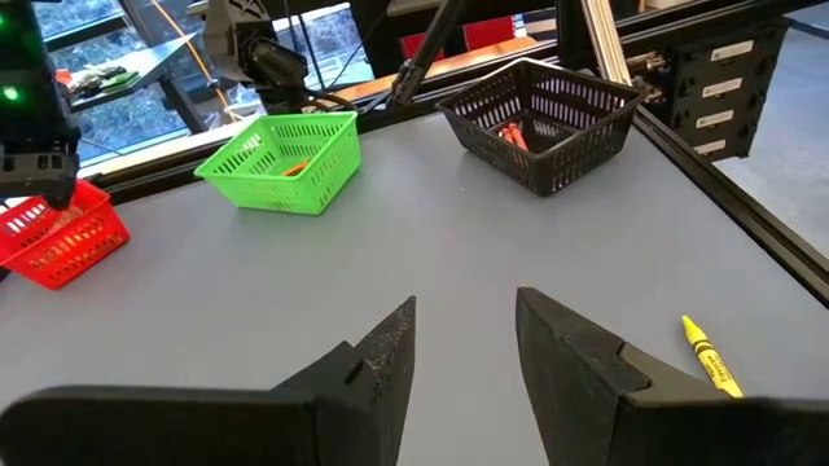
Q: To centre the yellow crayon by trimming the frame, which side should I trim, left or right?
A. left
B. right
A: A
Q: To back away from the yellow crayon, should the gripper move toward the left or right side of the image?
A. left
B. right
A: A
Q: If the image were mirrored left to right before planning, on which side, left or right, would the green tray at pixel (286, 140) appear?
A. right
B. left
A: A
